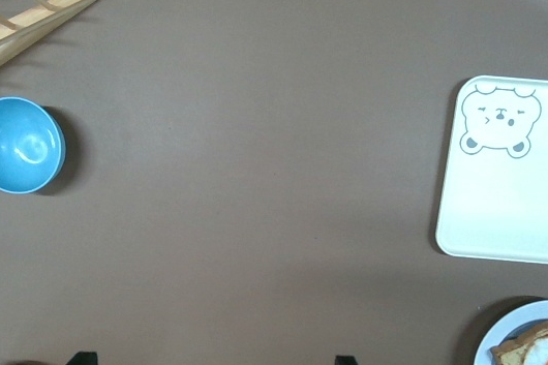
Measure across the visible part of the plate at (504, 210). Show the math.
True size ≈ 26.9 cm
Opposite edges: (501, 260), (516, 78)
Size in pixels = √((516 − 501)² + (260 − 78)²) = 183 px
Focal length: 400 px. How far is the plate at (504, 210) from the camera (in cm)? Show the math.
Depth = focal length × true size ÷ size in pixels = 400 × 26.9 ÷ 183 = 58.8 cm
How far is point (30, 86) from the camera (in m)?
0.602
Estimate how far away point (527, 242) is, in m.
0.611
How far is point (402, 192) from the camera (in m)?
0.609
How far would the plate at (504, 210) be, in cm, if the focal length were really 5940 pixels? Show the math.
Depth = focal length × true size ÷ size in pixels = 5940 × 26.9 ÷ 183 = 873.1 cm
